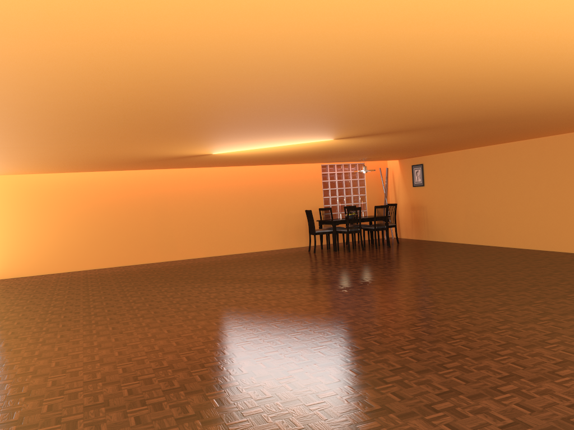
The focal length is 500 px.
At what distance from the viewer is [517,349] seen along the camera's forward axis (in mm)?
3183

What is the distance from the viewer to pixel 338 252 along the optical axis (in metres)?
9.00

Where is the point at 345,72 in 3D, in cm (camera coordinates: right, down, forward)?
(31, -76, 266)

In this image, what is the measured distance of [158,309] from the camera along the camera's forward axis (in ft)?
16.8

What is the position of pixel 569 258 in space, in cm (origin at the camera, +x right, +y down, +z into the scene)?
(380, 58, 667)

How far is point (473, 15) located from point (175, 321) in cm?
362

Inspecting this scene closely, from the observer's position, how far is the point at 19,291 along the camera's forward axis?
22.7 feet

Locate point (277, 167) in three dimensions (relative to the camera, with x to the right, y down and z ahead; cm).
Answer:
(-20, -97, 1022)

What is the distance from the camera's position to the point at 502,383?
8.69ft

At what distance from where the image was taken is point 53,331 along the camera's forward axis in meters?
4.47

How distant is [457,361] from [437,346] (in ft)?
1.03

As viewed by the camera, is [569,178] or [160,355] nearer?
[160,355]

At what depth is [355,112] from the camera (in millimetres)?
4003

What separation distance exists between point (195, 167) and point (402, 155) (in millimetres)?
3862

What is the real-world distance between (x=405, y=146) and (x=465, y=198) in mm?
2186

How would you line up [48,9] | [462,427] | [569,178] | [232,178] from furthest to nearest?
[232,178]
[569,178]
[462,427]
[48,9]

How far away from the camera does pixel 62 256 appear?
8704 millimetres

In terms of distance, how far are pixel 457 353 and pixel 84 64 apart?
2709 millimetres

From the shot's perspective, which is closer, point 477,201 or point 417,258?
point 417,258

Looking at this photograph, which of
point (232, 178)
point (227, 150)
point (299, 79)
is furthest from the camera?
point (232, 178)

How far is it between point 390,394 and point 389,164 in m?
9.00

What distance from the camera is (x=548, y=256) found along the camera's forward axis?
699 cm

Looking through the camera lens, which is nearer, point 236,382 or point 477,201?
point 236,382
